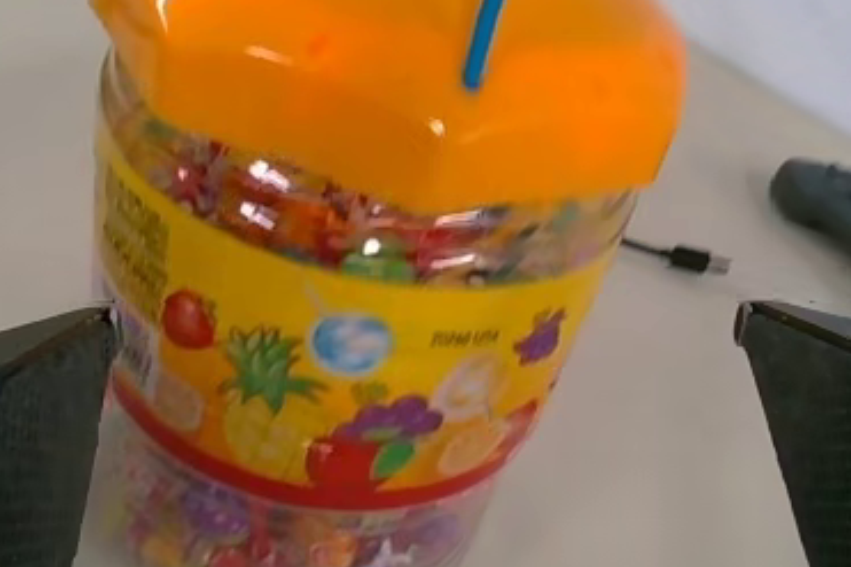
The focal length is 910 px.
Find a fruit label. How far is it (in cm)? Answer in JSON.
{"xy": [310, 386], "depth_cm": 18.7}
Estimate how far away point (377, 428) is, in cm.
19.5
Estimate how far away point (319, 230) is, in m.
0.166
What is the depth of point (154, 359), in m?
0.201
